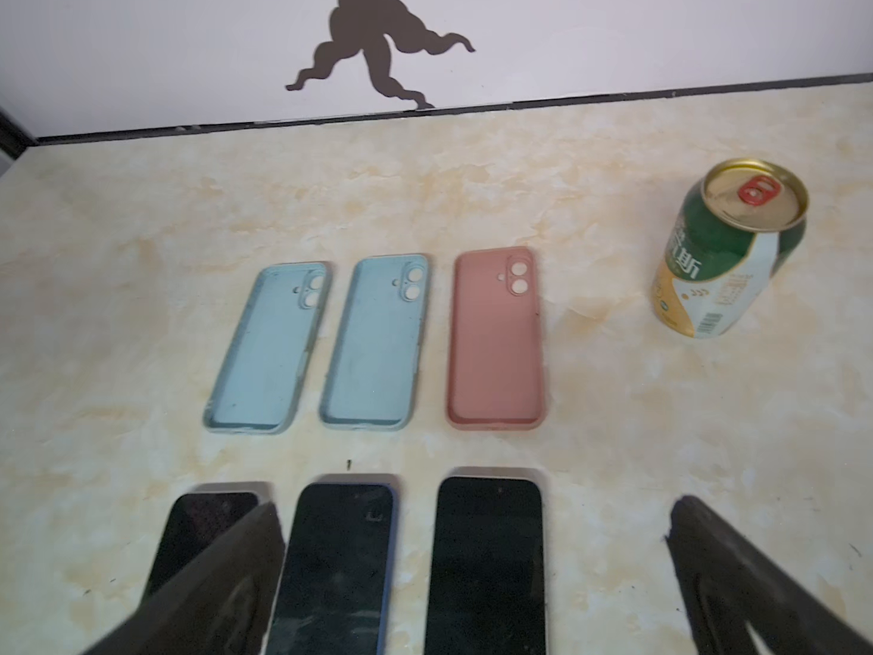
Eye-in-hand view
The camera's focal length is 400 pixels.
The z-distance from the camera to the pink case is 33cm.
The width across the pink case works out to 8cm.
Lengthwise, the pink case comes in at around 15cm.
